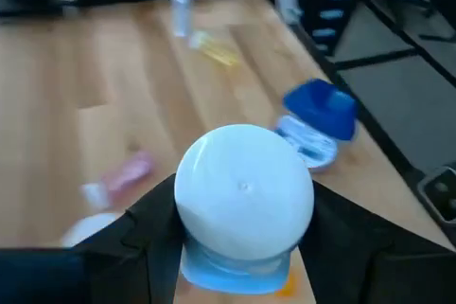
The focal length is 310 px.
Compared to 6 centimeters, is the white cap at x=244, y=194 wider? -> Nope
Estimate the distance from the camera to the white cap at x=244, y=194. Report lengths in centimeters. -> 8.3 centimeters
